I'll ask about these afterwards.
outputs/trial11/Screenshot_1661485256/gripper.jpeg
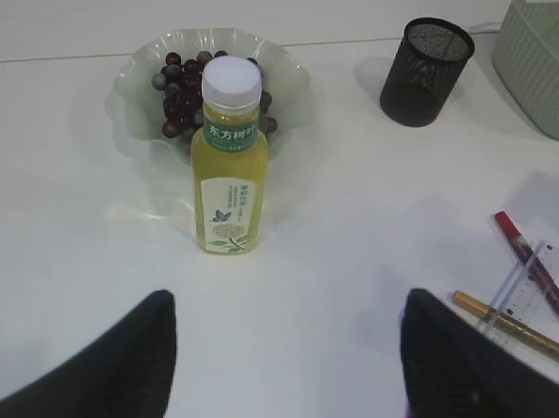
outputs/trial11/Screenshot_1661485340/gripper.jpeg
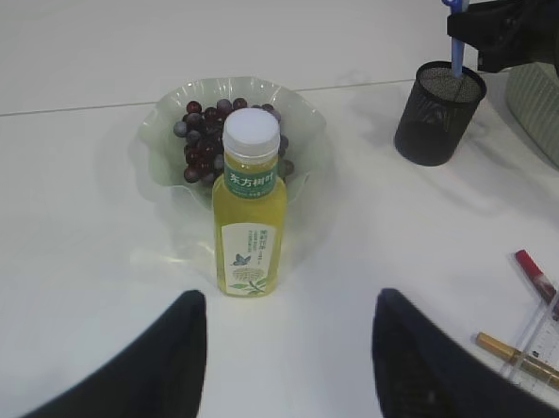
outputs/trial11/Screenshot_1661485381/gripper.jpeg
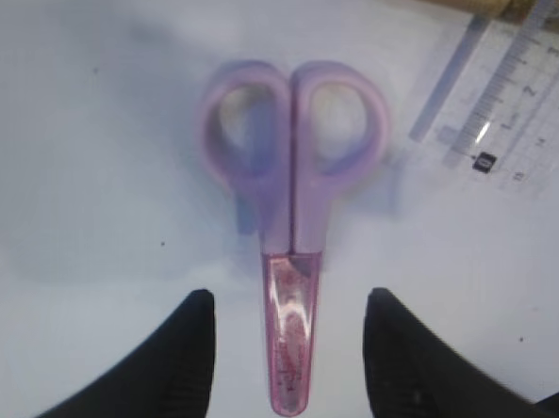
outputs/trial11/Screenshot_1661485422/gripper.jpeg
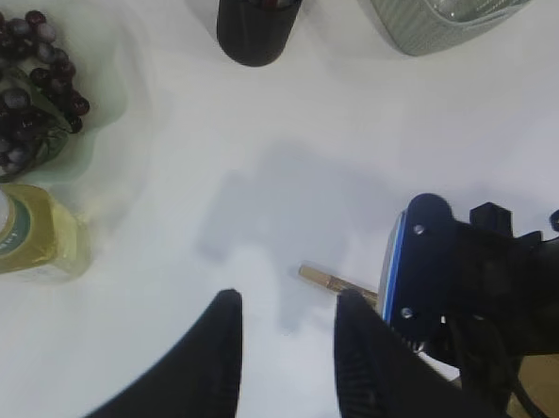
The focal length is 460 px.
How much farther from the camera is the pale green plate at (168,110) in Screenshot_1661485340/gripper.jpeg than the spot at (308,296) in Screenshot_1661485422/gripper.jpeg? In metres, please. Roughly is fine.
0.08 metres
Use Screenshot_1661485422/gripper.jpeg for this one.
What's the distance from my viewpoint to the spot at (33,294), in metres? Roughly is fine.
Roughly 0.43 metres
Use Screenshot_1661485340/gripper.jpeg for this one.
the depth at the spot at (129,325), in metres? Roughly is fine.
Roughly 0.44 metres
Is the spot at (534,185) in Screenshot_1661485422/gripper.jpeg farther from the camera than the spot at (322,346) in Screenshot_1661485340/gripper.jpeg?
Yes
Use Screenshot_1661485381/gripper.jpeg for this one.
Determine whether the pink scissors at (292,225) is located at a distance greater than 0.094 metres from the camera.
Yes
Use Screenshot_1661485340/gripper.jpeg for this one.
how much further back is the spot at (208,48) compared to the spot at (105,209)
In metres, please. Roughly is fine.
Roughly 0.21 metres
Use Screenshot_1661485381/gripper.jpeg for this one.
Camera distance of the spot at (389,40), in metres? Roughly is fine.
Roughly 0.12 metres
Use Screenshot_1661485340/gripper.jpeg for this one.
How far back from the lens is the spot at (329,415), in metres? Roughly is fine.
Roughly 0.40 metres
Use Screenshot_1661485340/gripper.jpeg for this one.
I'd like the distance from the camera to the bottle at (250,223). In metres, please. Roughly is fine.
Roughly 0.37 metres
